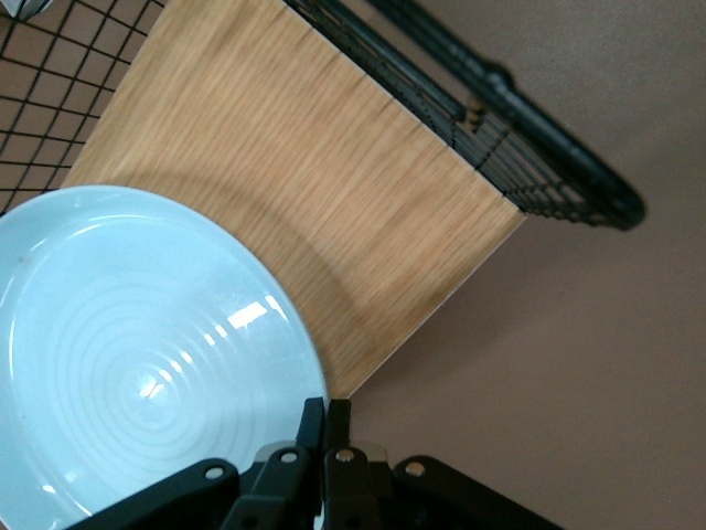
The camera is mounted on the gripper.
<question>What's the length of the vector from the plate located at 134,354 to the surface at 158,246?</question>
<answer>About 5.3 cm.</answer>
<question>Give me the range from the camera to the surface at 627,380.</question>
<answer>About 29.5 cm.</answer>
<question>Could you work out the distance between the surface at 88,349 and the surface at 627,380?</question>
<answer>About 33.0 cm.</answer>
<question>Find the distance between the plate located at 134,354 and the camera.</question>
<answer>About 18.9 cm.</answer>
<question>Could you check which is nearer to the camera, the surface at 517,510 or the surface at 126,254?</question>
<answer>The surface at 517,510.</answer>
